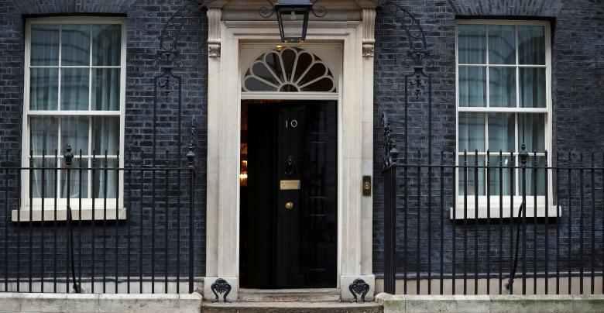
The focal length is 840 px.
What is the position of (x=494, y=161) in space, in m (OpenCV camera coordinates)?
(2.44, 0.06, 10.67)

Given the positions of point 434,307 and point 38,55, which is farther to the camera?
point 38,55

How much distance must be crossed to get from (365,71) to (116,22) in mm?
3143

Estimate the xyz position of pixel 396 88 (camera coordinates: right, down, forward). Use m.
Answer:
(1.15, -0.83, 10.26)

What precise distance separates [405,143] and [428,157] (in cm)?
34

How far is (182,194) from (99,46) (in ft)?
7.08

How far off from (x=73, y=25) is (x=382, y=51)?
12.6 feet

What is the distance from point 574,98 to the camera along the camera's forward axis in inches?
412

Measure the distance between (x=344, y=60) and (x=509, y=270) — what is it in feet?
10.5

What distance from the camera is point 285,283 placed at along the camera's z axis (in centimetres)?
1041

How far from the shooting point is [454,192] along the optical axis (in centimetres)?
908

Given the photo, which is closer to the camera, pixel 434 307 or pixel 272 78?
pixel 434 307

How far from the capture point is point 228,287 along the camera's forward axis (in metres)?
9.70

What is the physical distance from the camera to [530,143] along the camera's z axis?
421 inches

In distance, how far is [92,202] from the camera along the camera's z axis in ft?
31.1

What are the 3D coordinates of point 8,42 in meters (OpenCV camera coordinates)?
(-3.56, -1.38, 10.22)

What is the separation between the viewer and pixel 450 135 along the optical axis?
10.3 metres

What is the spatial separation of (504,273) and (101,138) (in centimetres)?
519

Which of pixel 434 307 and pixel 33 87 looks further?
pixel 33 87

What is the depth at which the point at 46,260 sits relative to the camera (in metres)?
10.0

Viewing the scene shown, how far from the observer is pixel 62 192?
10359 millimetres
